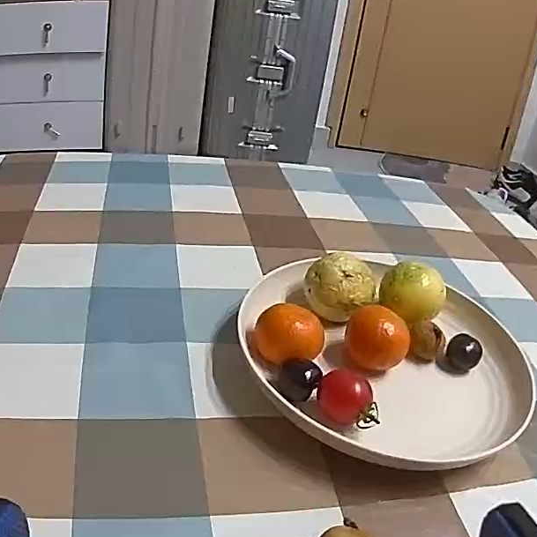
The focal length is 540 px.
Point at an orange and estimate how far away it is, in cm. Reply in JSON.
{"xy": [288, 332], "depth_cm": 36.0}
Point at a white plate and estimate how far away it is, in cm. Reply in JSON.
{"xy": [440, 420], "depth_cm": 36.5}
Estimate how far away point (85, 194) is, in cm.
56.5
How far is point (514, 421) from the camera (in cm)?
34.8
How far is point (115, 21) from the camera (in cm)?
148.6
